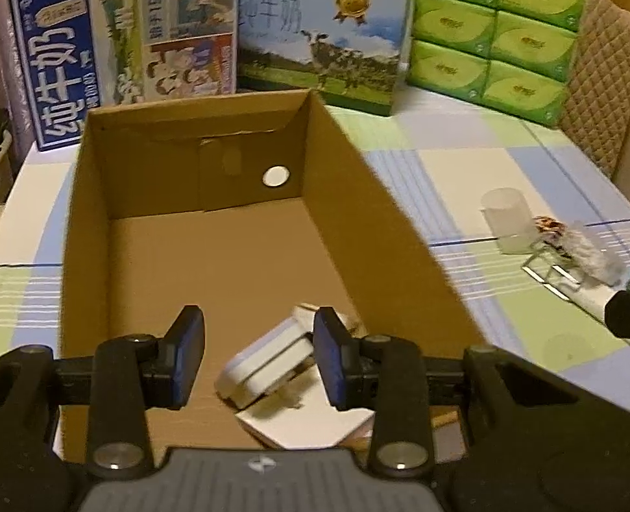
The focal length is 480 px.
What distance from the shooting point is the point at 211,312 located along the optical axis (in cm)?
40.1

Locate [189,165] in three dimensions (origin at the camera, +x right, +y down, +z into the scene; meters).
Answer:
(-0.119, -0.086, 0.447)

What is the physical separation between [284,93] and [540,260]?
12.65 inches

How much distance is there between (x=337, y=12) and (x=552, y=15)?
32.6 centimetres

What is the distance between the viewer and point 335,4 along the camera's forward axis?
22.73 inches

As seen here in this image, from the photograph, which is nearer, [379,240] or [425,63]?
[379,240]

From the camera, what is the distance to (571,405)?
0.072 m

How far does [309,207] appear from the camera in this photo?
49.8 centimetres

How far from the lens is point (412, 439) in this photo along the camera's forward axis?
0.069 m

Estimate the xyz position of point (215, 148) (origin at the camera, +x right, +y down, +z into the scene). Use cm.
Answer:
(-9.3, -10.0, 44.2)

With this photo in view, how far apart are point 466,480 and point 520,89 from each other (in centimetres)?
75.6

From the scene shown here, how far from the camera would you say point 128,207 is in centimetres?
46.0

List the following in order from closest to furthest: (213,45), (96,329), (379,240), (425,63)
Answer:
(96,329)
(379,240)
(213,45)
(425,63)

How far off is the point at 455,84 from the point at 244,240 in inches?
18.62

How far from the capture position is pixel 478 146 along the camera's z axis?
64.7cm

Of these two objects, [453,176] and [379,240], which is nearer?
[379,240]

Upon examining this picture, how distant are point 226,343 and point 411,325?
14.8cm

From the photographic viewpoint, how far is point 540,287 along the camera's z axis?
0.460 metres

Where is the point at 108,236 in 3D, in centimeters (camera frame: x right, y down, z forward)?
(-19.5, -1.6, 43.0)

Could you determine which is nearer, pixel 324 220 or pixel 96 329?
pixel 96 329

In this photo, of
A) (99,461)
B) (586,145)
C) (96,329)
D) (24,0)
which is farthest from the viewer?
(586,145)

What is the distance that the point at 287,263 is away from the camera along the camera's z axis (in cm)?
45.2

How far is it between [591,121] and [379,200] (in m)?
0.859
